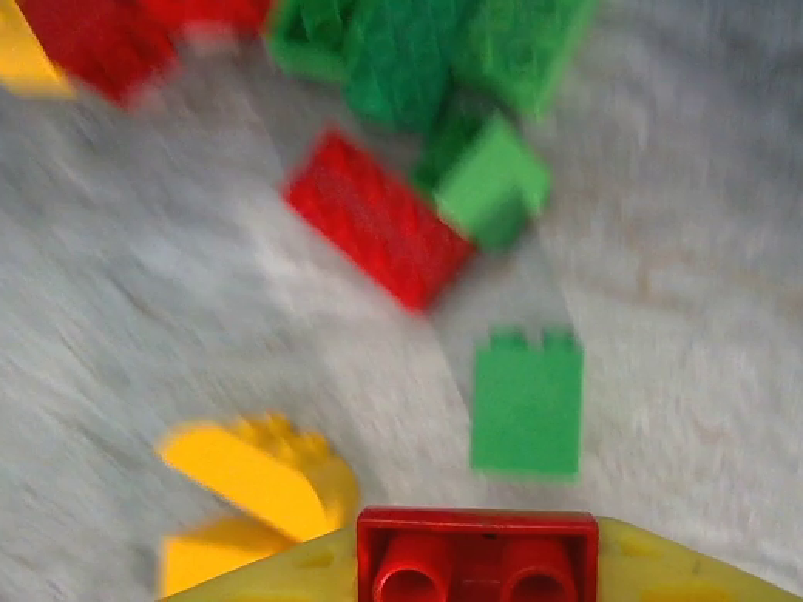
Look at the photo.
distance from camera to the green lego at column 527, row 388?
Around 17.4 centimetres

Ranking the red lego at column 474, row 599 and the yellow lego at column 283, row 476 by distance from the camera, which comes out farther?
The yellow lego

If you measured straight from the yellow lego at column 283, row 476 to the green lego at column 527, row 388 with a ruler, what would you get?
Around 8.1 centimetres

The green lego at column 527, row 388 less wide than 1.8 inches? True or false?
True

